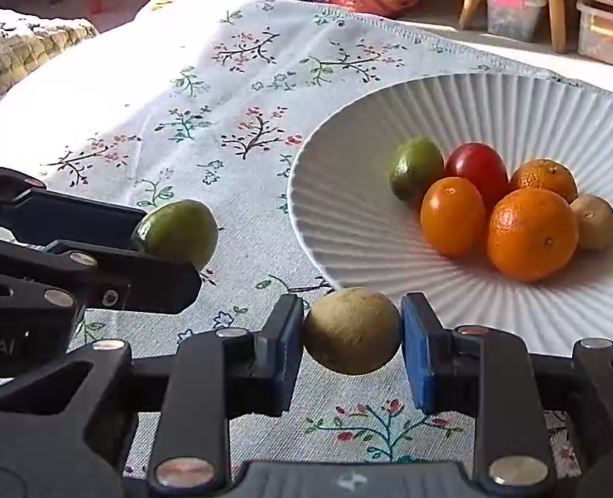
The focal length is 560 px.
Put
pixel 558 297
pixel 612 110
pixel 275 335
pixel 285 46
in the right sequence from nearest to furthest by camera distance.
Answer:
pixel 275 335, pixel 558 297, pixel 612 110, pixel 285 46

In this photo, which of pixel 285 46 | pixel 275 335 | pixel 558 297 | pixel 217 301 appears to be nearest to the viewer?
pixel 275 335

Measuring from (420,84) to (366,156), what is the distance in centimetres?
6.5

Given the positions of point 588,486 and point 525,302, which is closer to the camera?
point 588,486

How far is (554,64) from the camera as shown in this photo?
1042 mm

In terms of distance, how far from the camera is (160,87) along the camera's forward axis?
1.294 feet

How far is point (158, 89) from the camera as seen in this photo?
1.287ft

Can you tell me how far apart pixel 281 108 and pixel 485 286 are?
19.8 centimetres

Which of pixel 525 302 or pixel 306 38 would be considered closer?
pixel 525 302

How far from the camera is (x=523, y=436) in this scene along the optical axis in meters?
0.065

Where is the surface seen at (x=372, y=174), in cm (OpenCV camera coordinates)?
(3.3, -3.7, 27.8)

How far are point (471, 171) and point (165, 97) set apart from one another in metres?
0.230

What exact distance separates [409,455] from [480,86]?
0.217 metres

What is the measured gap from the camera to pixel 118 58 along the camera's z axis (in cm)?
42.8

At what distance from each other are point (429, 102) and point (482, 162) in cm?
6.8

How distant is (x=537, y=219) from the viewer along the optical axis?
0.727 feet

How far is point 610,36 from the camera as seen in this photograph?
99.0 centimetres

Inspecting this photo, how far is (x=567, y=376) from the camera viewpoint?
3.32 inches

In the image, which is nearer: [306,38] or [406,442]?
[406,442]

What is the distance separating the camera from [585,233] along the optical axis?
233 mm

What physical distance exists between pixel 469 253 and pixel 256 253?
0.332 ft

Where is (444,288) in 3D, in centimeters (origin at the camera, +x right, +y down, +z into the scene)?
(5.6, 1.7, 22.9)

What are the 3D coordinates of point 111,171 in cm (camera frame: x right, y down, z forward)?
(-12.0, -4.5, 32.9)
